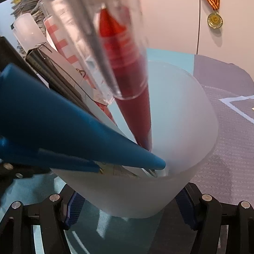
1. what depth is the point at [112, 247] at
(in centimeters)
8.3 cm
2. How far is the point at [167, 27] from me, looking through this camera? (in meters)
0.445 m
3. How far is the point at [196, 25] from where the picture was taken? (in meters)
0.386 m
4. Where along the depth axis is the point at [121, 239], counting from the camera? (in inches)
3.4 in
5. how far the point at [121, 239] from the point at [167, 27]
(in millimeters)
619 mm
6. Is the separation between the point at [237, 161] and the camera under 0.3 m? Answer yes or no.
Yes
